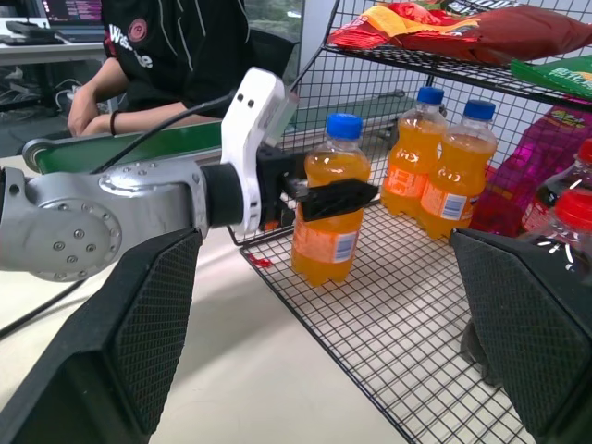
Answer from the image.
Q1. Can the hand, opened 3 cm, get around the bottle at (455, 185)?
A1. No.

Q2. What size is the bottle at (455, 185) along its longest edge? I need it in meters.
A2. Approx. 0.158 m.

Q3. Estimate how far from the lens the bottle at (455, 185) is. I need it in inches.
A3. Approx. 15.6 in.

